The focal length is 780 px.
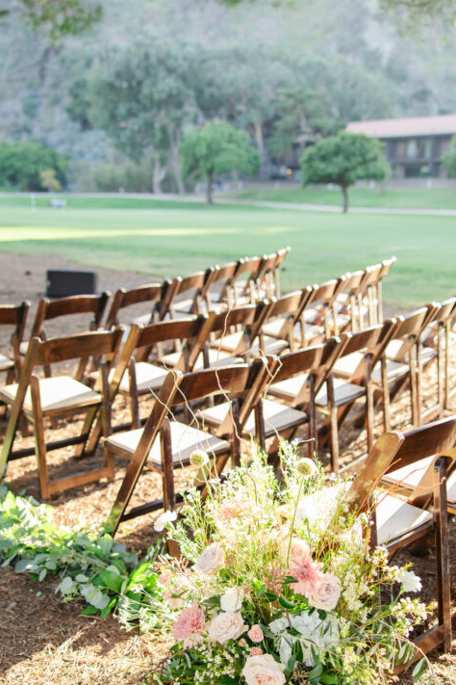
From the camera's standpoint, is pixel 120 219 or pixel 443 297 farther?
pixel 120 219

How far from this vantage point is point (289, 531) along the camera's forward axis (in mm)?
2525

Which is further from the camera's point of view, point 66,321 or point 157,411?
point 66,321

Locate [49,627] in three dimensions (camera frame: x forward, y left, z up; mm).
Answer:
(3299, 771, -1228)

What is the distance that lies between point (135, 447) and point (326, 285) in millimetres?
2739

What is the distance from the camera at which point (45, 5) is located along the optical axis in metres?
13.7

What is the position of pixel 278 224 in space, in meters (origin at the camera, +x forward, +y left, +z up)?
(34.02, -2.20, 5.07)

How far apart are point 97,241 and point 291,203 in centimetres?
3706

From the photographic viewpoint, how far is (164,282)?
6758mm

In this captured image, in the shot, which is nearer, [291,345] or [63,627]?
[63,627]

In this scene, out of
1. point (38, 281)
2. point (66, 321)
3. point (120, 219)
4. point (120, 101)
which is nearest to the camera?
point (66, 321)

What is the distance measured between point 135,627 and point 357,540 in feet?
4.14

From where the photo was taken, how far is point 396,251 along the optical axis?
2053cm

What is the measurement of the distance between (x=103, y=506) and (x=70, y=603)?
119cm

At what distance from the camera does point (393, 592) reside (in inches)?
140

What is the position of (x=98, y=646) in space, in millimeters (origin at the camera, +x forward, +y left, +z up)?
(3128, 533, -1248)

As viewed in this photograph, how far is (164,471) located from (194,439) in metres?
0.40

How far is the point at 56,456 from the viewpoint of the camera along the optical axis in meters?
5.66

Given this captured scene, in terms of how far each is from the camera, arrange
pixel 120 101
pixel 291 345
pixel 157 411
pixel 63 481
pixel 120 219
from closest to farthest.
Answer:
pixel 157 411 → pixel 63 481 → pixel 291 345 → pixel 120 219 → pixel 120 101

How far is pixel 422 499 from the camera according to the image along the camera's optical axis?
3.42 m

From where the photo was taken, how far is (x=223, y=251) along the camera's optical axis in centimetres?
2090

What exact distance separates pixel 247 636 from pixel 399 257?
17.5 meters

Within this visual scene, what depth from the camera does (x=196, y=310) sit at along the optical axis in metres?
8.19
